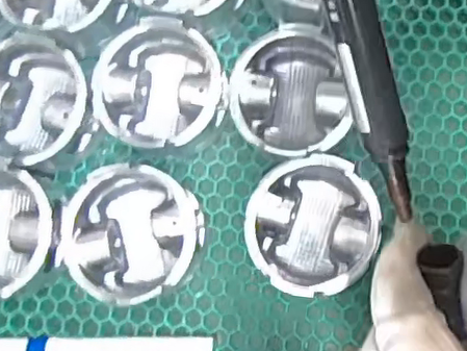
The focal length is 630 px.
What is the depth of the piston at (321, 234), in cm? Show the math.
Edges: (313, 154), (313, 298)
Actual size ≈ 8.8 cm
Size in pixels = 298 − 154 = 144 px
Distance from the camera = focal length × actual size ÷ size in pixels = 630 × 8.8 ÷ 144 = 38.5 cm
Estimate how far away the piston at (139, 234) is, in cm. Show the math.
Edges: (60, 234), (204, 234)
Actual size ≈ 8.8 cm
Size in pixels = 204 − 60 = 144 px
Distance from the camera = focal length × actual size ÷ size in pixels = 630 × 8.8 ÷ 144 = 38.5 cm
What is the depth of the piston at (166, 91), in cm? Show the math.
Edges: (90, 83), (226, 83)
Actual size ≈ 8.6 cm
Size in pixels = 226 − 90 = 136 px
Distance from the camera = focal length × actual size ÷ size in pixels = 630 × 8.6 ÷ 136 = 39.8 cm
